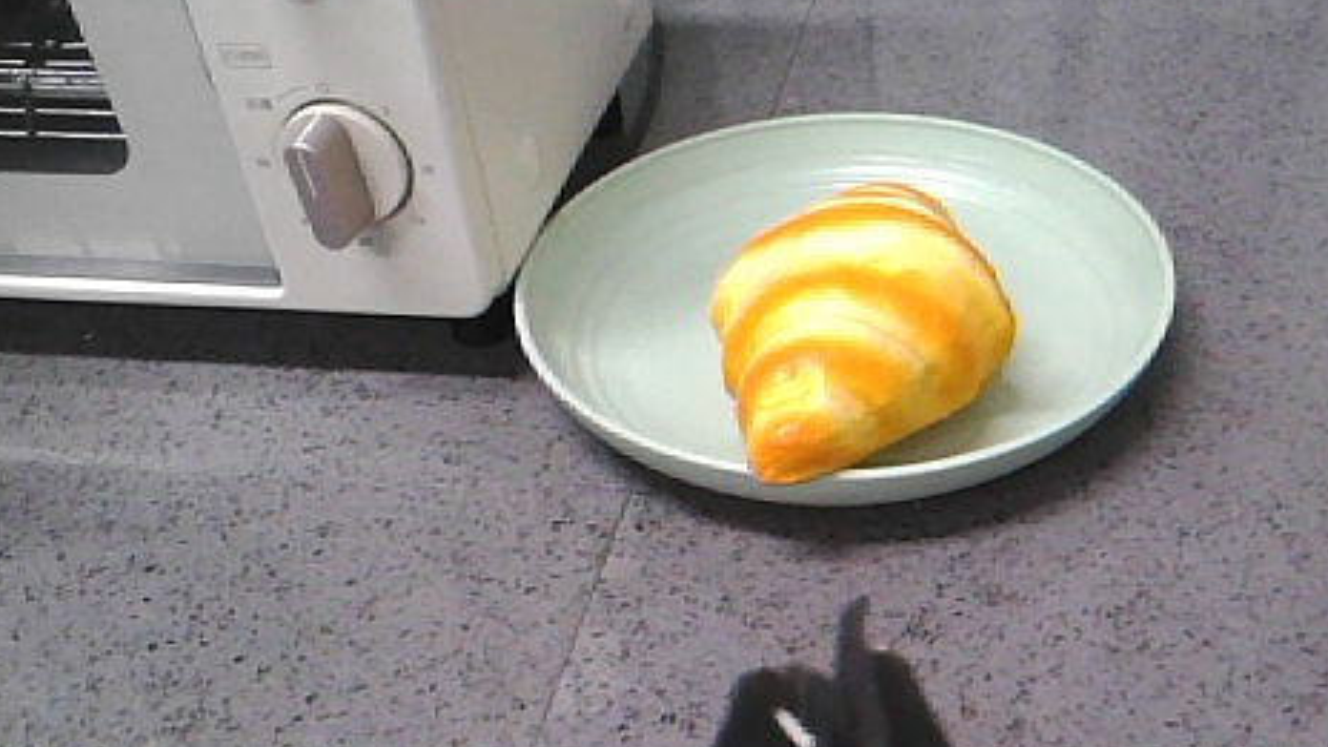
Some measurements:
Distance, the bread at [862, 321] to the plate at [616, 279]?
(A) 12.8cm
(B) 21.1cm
A
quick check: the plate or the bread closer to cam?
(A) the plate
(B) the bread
B
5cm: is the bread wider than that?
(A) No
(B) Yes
B
